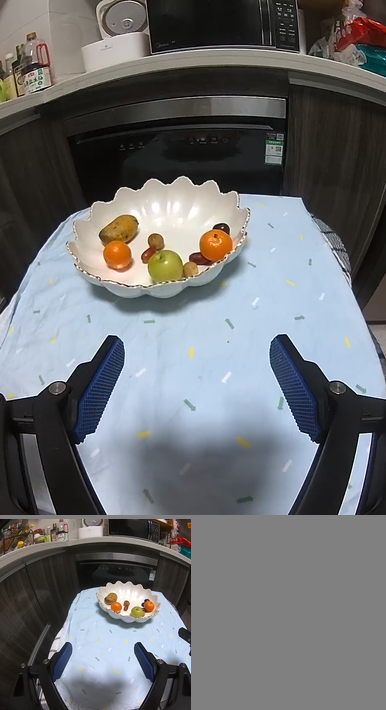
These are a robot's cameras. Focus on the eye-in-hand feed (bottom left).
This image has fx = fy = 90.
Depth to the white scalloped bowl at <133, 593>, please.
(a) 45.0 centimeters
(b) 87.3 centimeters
(a)
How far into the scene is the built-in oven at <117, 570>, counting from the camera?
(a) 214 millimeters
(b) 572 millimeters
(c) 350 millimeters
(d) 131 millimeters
(b)
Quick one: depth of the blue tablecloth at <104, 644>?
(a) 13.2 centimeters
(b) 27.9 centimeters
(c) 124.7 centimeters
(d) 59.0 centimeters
(b)
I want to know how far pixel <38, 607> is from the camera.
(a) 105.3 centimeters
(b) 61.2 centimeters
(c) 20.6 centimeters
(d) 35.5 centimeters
(d)
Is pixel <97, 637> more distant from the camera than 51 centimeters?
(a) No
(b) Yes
(a)
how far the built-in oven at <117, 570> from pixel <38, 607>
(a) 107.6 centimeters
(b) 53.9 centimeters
(b)
